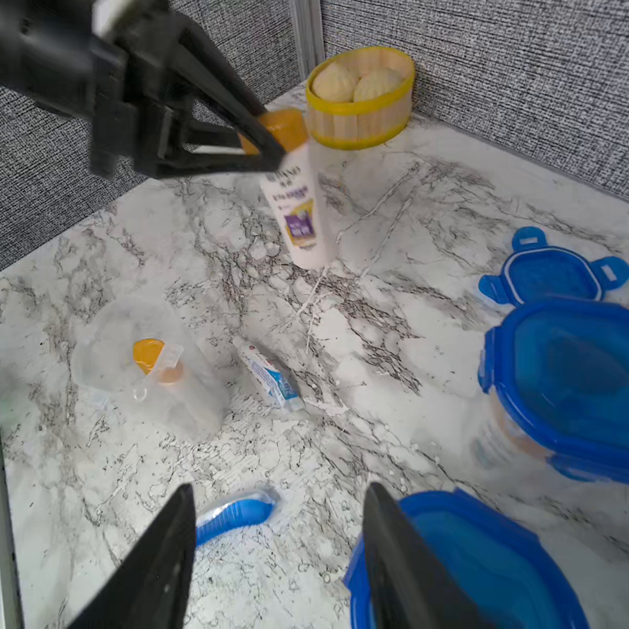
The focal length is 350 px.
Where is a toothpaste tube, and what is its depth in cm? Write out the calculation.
Location: (269, 379)
Edges: (235, 336), (297, 410)
Apparent size = √((297 - 235)² + (410 - 336)²) = 97 px
True size ≈ 10.4 cm
Depth = focal length × true size / apparent size = 350 × 10.4 / 97 = 37.5 cm
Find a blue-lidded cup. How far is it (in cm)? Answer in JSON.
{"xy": [470, 561], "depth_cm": 14.9}
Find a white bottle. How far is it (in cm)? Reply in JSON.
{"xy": [296, 213], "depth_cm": 23.8}
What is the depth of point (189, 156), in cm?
19.3
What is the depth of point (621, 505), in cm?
25.8
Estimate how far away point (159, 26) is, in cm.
17.6
